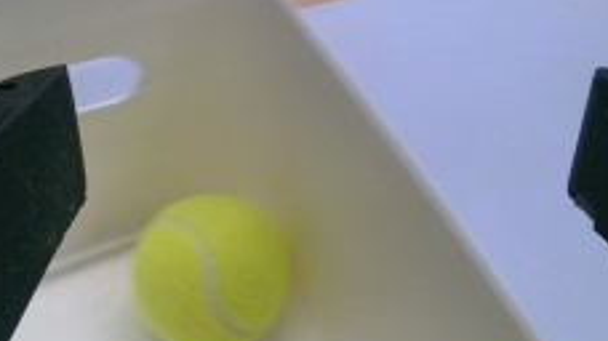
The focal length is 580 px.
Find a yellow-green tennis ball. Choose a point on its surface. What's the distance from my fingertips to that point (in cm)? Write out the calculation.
Where the fingertips would meet: at (315, 121), depth ≈ 10.8 cm
Yellow-green tennis ball: at (209, 254), depth ≈ 23.4 cm
Forward = object depth - fingertip depth = 23.4 - 10.8 = 12.6 cm
Right of the fingertips ≈ -3.7 cm
Down from the fingertips ≈ 4.8 cm
Total distance = √(forward² + right² + down²) = √(12.6² + (-3.7)² + 4.8²) = 14.0 cm
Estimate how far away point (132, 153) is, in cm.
26.4
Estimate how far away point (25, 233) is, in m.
0.079
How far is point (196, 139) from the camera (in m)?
0.269
